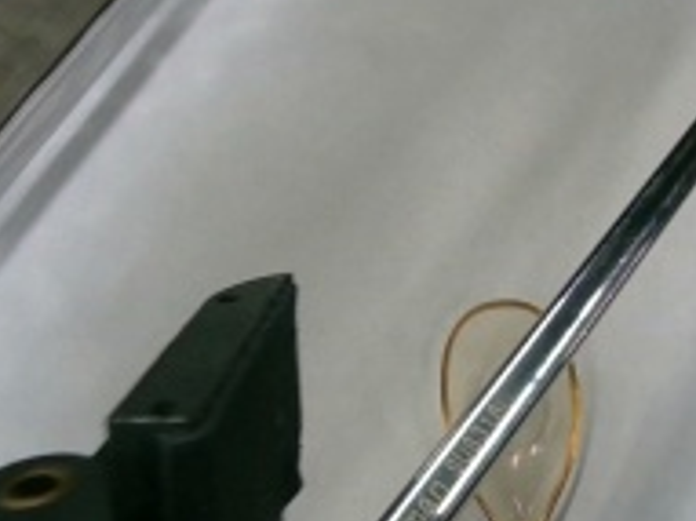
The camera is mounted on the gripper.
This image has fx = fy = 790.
Q: Taking the point at (x=588, y=471) as the closer one, how much farther is the point at (x=362, y=333)?
A: Roughly 2 cm
Q: Taking the point at (x=351, y=482) as the closer one, how much farther is the point at (x=471, y=96)?
A: Roughly 4 cm
Q: So how far away from us is the point at (x=464, y=260) in this picture?
A: Roughly 18 cm
Q: Please estimate how far the point at (x=362, y=333) lies from the point at (x=559, y=402).
A: Roughly 5 cm
